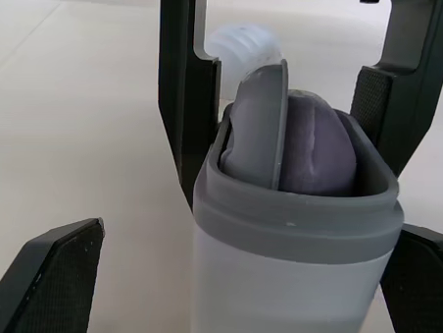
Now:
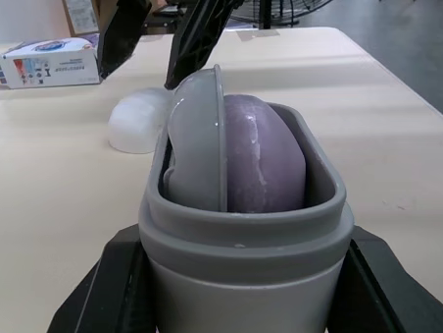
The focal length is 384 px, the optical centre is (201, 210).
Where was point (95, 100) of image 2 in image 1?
hidden
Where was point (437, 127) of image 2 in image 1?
out of view
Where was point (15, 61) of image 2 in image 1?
out of view
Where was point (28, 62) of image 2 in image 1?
out of view
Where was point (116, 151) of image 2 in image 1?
hidden
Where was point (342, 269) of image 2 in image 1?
on the gripper
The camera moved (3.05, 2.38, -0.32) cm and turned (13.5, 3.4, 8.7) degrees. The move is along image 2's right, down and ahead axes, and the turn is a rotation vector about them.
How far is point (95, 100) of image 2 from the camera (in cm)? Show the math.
In image 1: hidden, so can't triangulate
Estimated depth ≈ 35.8 cm
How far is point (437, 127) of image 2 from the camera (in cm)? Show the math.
In image 1: out of view, so can't triangulate
Estimated depth ≈ 27.8 cm
